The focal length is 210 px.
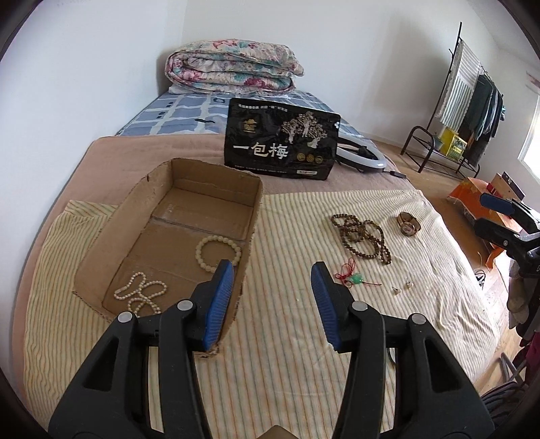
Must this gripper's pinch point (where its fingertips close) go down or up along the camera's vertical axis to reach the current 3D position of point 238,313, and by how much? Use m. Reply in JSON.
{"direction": "down", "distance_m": 0.084}

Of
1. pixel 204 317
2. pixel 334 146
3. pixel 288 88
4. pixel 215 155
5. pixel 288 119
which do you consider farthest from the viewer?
pixel 288 88

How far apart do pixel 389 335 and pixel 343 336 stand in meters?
0.020

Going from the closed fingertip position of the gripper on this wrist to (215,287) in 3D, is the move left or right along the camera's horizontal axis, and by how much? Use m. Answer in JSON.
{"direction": "left", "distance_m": 0.025}

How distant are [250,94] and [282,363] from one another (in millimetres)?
1168

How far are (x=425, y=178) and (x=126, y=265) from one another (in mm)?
2103

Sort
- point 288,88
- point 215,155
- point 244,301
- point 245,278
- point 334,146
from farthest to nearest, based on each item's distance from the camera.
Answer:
point 288,88 > point 215,155 > point 334,146 > point 245,278 > point 244,301

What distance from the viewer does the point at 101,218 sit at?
0.856 feet

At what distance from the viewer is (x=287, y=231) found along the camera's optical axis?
0.329 meters

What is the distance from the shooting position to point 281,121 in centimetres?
39.1

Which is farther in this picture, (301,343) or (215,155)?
(215,155)

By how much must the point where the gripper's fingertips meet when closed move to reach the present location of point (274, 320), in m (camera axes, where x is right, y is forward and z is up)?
(0.005, 0.093, -0.093)

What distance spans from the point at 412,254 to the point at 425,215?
0.182 meters

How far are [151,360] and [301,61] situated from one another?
178.3cm

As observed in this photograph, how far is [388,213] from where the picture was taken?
41.1 centimetres

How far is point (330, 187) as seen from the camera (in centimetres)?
45.2

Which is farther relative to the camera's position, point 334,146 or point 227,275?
point 334,146

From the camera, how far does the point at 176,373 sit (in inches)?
1.64

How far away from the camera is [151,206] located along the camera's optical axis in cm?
28.8

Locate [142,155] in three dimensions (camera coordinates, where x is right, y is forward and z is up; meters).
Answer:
(-0.304, 0.415, 0.136)

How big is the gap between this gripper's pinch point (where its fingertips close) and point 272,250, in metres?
0.169

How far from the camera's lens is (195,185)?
0.342m

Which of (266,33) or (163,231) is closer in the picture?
(163,231)

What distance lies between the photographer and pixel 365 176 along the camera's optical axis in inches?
20.70

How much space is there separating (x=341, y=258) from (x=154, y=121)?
73.9 cm

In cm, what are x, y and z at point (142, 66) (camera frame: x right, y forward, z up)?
(-54.9, 59.8, 62.9)

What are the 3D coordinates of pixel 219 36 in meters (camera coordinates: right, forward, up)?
(-0.364, 1.045, 1.244)
